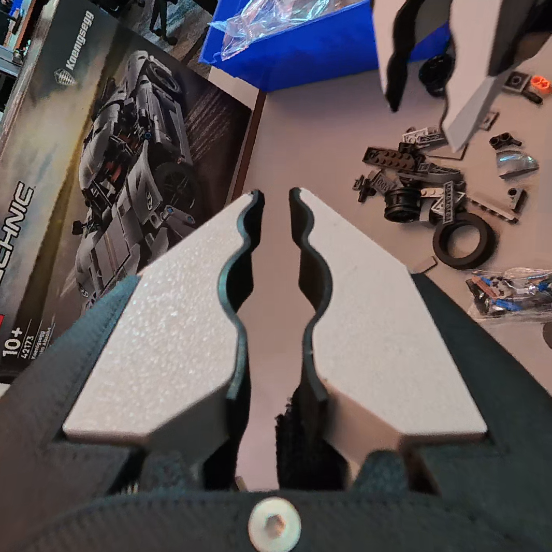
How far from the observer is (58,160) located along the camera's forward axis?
42.1 centimetres

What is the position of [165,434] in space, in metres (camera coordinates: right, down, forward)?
(-0.017, 0.023, 0.066)

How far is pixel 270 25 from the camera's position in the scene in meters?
0.389

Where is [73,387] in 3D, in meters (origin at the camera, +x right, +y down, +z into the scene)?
(-0.034, 0.018, 0.072)

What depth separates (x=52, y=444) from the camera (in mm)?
65

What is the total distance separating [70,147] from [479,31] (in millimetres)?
396

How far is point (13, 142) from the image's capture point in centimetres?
39.3

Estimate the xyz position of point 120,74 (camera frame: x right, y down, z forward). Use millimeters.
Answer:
(-173, -229, 446)

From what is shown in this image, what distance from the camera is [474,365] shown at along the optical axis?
0.075 meters

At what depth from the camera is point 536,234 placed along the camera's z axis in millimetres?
288

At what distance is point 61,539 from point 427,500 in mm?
44

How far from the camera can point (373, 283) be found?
93 millimetres

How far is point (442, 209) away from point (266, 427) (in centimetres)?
26.6

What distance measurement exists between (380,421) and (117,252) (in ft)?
1.516

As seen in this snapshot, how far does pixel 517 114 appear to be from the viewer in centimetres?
31.2

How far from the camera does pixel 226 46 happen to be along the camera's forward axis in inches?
16.13
